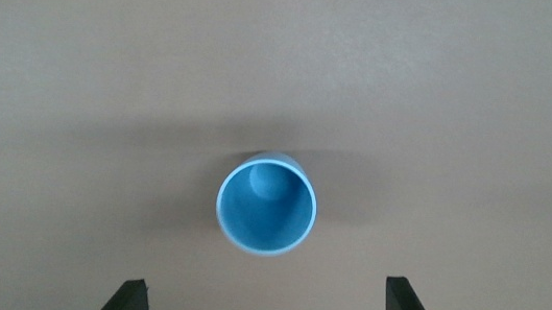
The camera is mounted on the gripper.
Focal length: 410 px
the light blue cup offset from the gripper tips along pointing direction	0.251 metres
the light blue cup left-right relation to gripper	left
